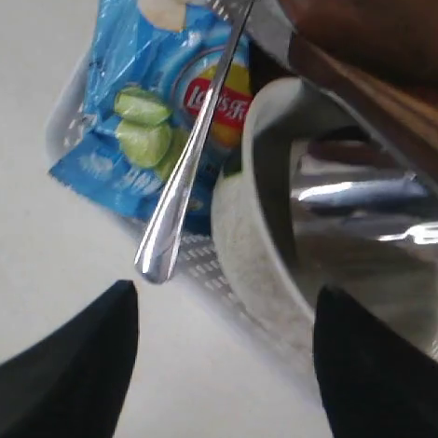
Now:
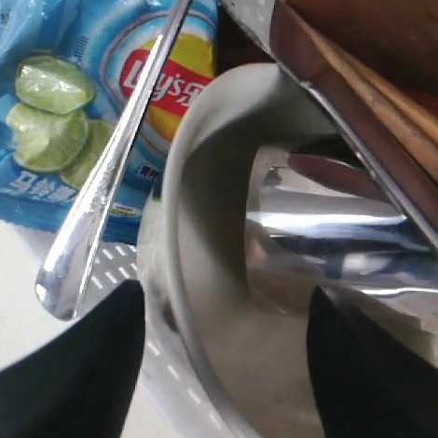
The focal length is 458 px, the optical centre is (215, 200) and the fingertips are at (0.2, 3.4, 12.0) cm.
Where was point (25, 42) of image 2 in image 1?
[123, 77]
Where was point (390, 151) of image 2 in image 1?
[393, 129]
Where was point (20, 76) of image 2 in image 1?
[118, 103]
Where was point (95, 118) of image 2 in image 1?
[175, 127]
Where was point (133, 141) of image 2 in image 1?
[205, 139]
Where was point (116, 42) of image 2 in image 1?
[182, 73]
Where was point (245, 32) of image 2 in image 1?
[273, 58]
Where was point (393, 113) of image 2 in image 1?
[390, 101]
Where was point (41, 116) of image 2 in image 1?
[140, 127]
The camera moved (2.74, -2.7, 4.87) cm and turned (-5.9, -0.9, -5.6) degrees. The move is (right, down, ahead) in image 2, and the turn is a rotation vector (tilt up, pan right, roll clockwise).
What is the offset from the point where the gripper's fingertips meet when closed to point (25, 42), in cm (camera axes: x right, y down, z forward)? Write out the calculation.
Same point in image 1: (123, 77)
Lens distortion: small
Without the rotation = (123, 77) rotated by (5.9, 0.9, 5.6) degrees = (143, 17)
Disparity in x = 143 - 25 = 118 px
Pixels from centre = 143 - 215 = -72 px
Depth = (focal length × move right - pixels from centre × move ahead) / disparity = (458 × 2.74 - (-72) × 4.87) / 118 = (1254.92 - (-350.64)) / 118 = 1605.56 / 118 = 13.6 cm
Right of the camera = (x - centre x) × depth / focal length = (25 - 215) × 13.6 / 458 = -5.6 cm
Down from the camera = (y - centre y) × depth / focal length = (42 - 200) × 13.6 / 458 = -4.7 cm
From the fingertips = (right, down, depth) - fingertips = (-5.6, -4.7, 13.6) - (0.2, 3.4, 12.0) = (-5.8, -8.1, 1.6) cm
Between the fingers? no
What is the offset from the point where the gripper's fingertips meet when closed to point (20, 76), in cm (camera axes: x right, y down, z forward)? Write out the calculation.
Same point in image 1: (118, 103)
Lens distortion: small
Without the rotation = (118, 103) rotated by (5.9, 0.9, 5.6) degrees = (135, 44)
Disparity in x = 135 - 20 = 115 px
Pixels from centre = 135 - 215 = -80 px
Depth = (focal length × move right - pixels from centre × move ahead) / disparity = (458 × 2.74 - (-80) × 4.87) / 115 = (1254.92 - (-389.6)) / 115 = 1644.52 / 115 = 14.3 cm
Right of the camera = (x - centre x) × depth / focal length = (20 - 215) × 14.3 / 458 = -6.1 cm
Down from the camera = (y - centre y) × depth / focal length = (76 - 200) × 14.3 / 458 = -3.9 cm
From the fingertips = (right, down, depth) - fingertips = (-6.1, -3.9, 14.3) - (0.2, 3.4, 12.0) = (-6.3, -7.3, 2.3) cm
Between the fingers? no
